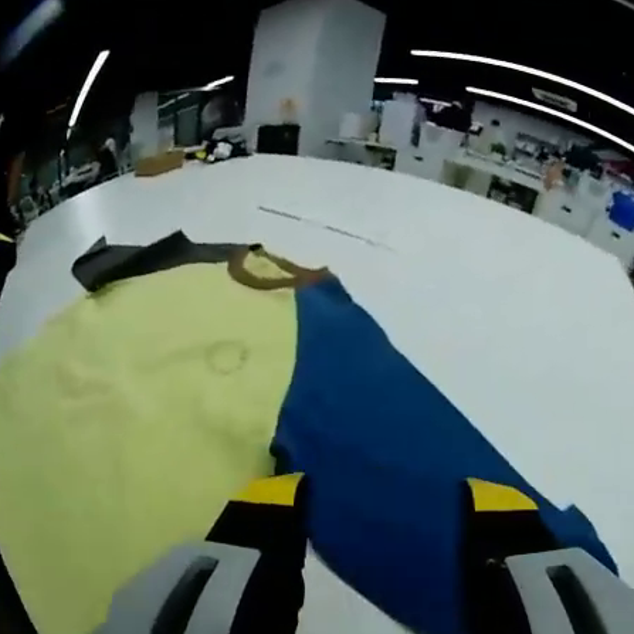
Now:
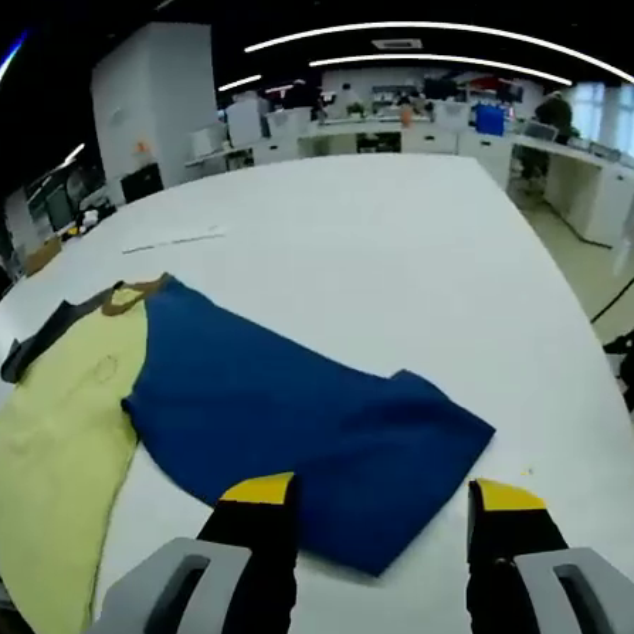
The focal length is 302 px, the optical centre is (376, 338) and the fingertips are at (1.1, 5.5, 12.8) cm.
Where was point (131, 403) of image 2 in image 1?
[285, 448]
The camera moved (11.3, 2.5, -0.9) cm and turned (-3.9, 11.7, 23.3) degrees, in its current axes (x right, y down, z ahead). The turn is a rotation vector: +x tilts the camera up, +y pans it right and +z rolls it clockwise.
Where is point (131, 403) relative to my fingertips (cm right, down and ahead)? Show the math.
In image 1: (285, 448)
Lens distortion: too large to triangulate
Estimated depth: about 16.2 cm
Right of the camera: about -17.8 cm
Down from the camera: about 4.7 cm
Offset = (right, down, depth) - fingertips = (-17.8, 4.7, 16.2) - (1.1, 5.5, 12.8) = (-18.9, -0.8, 3.4) cm
Would the fingertips close on that exact spot? no
